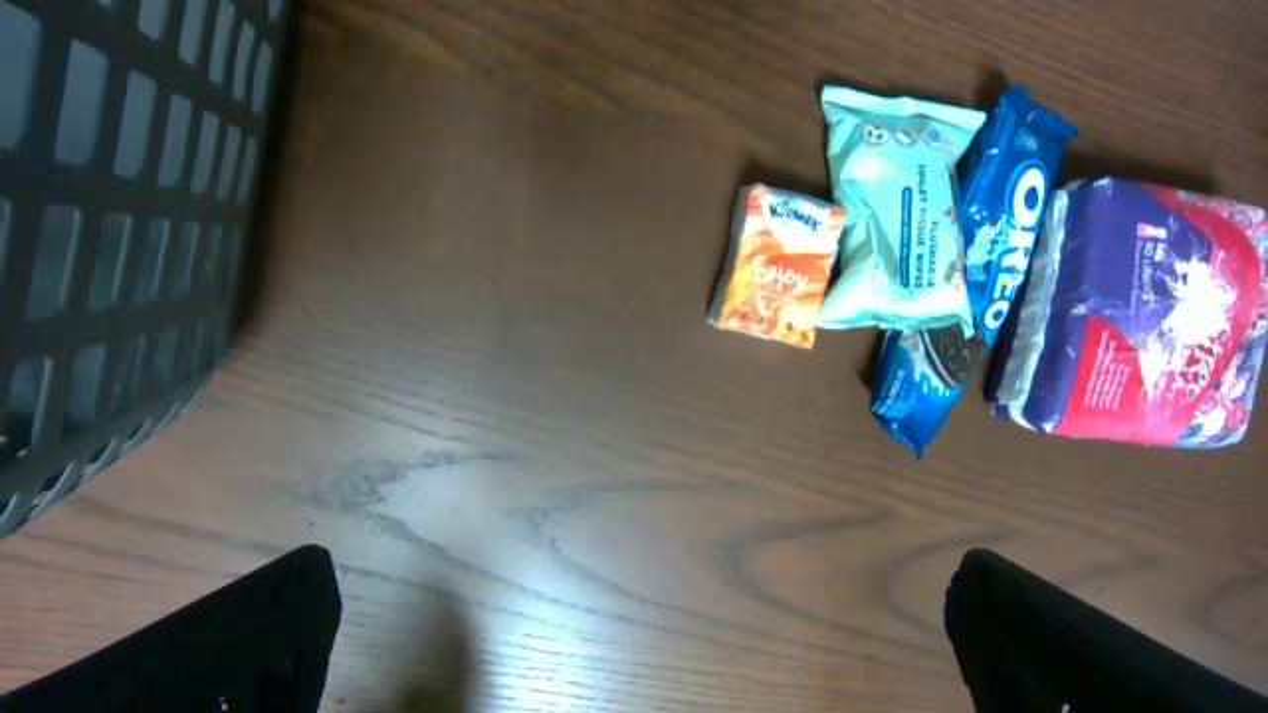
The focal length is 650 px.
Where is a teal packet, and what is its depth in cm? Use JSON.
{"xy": [900, 137], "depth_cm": 31.1}
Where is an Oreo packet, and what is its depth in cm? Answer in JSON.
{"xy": [932, 357], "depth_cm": 33.4}
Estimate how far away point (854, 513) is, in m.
0.37
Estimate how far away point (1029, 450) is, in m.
0.39
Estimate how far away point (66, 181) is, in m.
0.14
